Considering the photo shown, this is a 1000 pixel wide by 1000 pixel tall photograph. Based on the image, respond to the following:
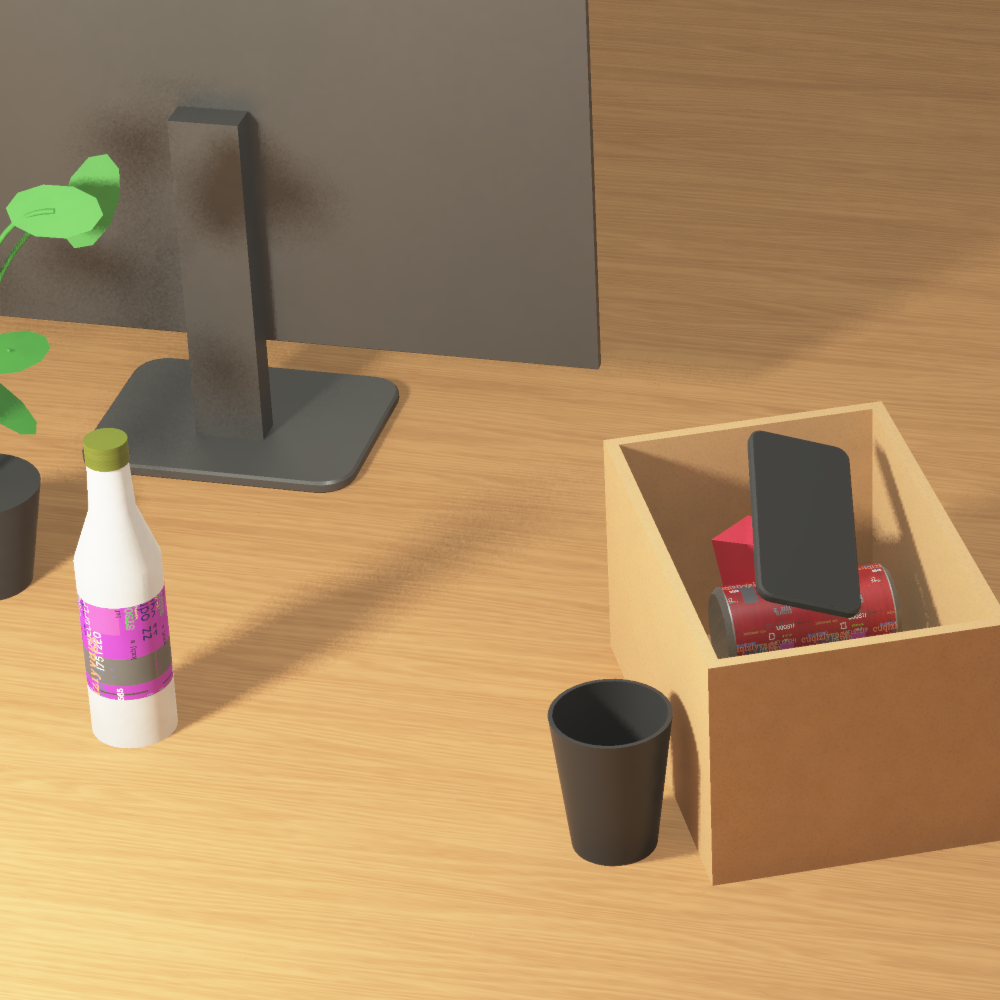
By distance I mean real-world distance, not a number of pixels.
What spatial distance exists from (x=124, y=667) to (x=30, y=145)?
51.2 cm

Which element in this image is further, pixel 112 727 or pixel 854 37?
pixel 854 37

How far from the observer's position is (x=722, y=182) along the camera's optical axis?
3655mm

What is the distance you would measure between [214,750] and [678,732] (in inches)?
13.33

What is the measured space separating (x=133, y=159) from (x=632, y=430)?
1.441ft

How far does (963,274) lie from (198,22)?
0.719 meters

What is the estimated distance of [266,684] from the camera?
3.008 metres

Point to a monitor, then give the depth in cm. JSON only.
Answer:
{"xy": [304, 206], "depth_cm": 319.9}

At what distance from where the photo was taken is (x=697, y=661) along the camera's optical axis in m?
2.721

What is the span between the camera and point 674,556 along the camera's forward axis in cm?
299.4

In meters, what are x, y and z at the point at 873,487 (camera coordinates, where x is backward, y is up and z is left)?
(-2.996, 0.009, -0.264)

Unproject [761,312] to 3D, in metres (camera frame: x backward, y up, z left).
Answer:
(-3.450, 0.153, -0.213)

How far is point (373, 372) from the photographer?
3.392 metres

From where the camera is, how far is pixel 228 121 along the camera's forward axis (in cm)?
315.5

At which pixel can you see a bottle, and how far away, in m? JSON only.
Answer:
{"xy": [122, 605], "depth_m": 2.886}

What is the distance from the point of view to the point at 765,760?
273.6 centimetres

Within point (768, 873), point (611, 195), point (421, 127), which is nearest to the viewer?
point (768, 873)

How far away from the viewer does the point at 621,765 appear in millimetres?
2748

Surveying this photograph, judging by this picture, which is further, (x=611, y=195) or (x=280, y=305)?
(x=611, y=195)
